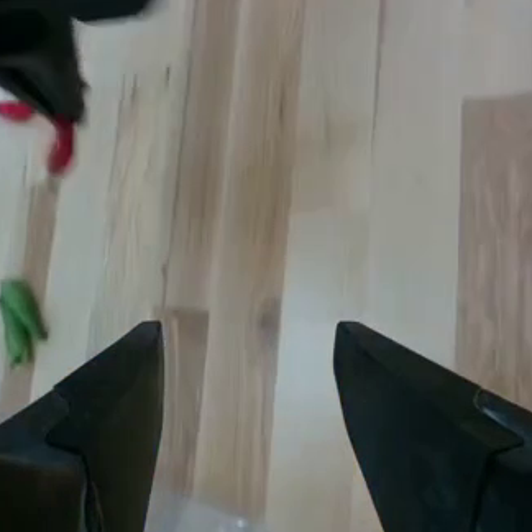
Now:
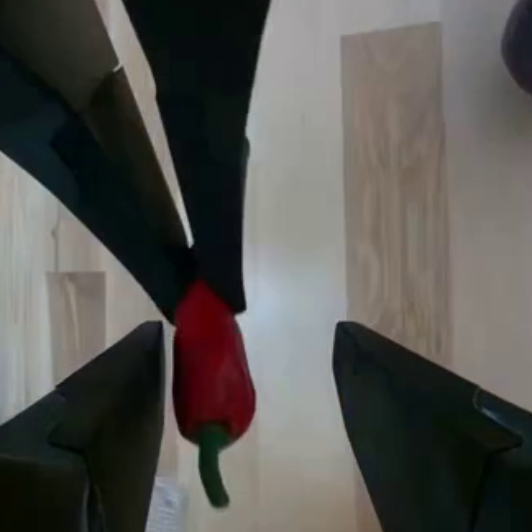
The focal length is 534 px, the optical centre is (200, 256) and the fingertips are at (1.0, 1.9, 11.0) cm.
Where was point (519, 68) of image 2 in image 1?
out of view
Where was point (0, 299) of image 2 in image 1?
[108, 326]
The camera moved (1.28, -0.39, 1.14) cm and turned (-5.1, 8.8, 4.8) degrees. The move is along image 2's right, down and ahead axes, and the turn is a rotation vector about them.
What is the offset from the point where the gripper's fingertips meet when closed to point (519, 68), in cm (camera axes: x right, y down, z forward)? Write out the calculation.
Same point in image 1: out of view, so can't triangulate
Depth by eye ≈ 20.6 cm
Right of the camera ≈ 12.5 cm
Down from the camera ≈ -7.4 cm
Offset = (right, down, depth) - fingertips = (12.5, -7.4, 20.6) - (1.0, 1.9, 11.0) = (11.5, -9.3, 9.6) cm
Between the fingers? no
